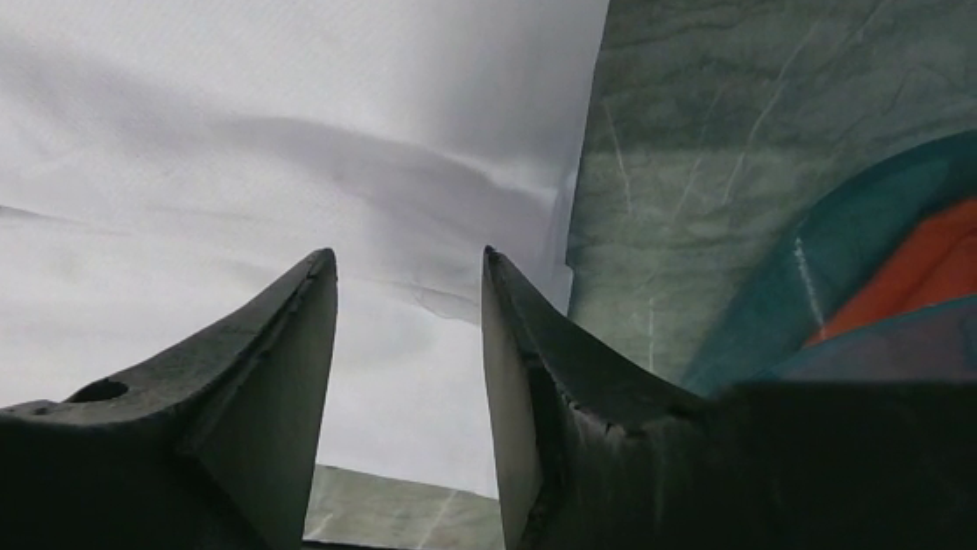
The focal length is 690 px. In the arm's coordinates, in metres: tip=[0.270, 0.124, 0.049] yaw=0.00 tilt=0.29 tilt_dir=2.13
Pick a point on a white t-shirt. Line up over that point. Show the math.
White t-shirt: pixel (207, 63)
Going straight down, the gripper lands at: (434, 170)
Error right in the picture ≈ -0.057 m
Error up in the picture ≈ 0.026 m
Picture right, in the arm's axes = (cos(yaw), sin(yaw)) = (cos(0.00), sin(0.00)) = (1.000, 0.000)
Picture up, in the arm's axes = (-sin(yaw), cos(yaw)) = (0.000, 1.000)
Move = error right · picture right + error up · picture up = -0.057 · (1.000, 0.000) + 0.026 · (0.000, 1.000) = (-0.057, 0.026) m
Target = tip + move = (0.270, 0.124) + (-0.057, 0.026) = (0.213, 0.150) m
Distance to move = √((-0.057)² + 0.026²) = 0.063 m
Lined up to begin with (within 0.02 m)? 0.063 ≥ 0.02, so no
